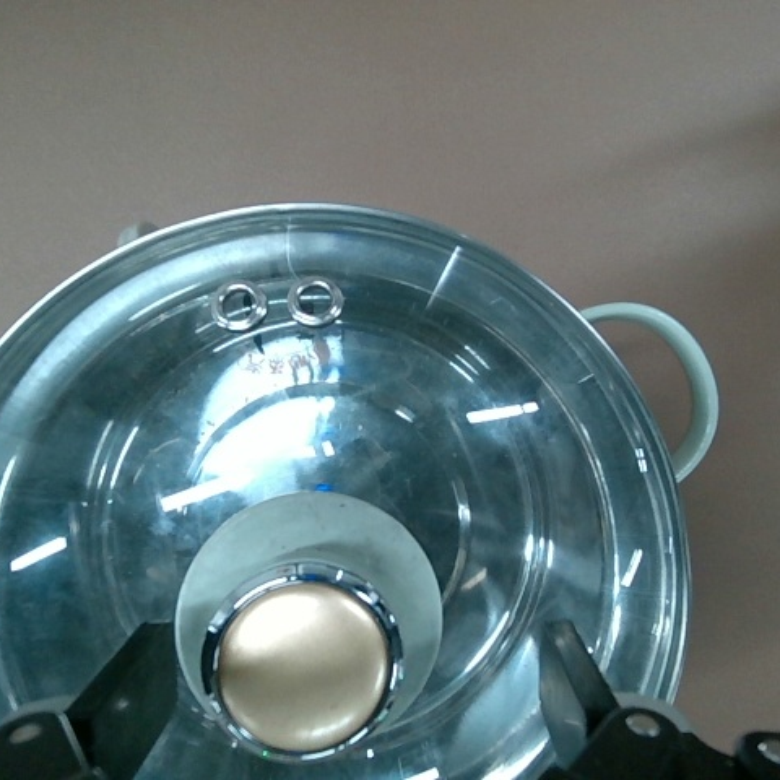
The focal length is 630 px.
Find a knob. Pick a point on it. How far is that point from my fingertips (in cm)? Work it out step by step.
Where the fingertips would meet: at (358, 635), depth ≈ 16.4 cm
Knob: at (304, 665), depth ≈ 13.8 cm
Ahead = object depth − fingertip depth = 13.8 − 16.4 = -2.6 cm
Right of the fingertips ≈ -1.0 cm
Down from the fingertips ≈ -0.3 cm
Total distance = √(ahead² + right² + down²) = √((-2.6)² + (-1.0)² + (-0.3)²) = 2.8 cm
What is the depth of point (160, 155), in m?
0.32
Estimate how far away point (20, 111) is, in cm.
31.2
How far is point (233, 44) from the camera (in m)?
0.32
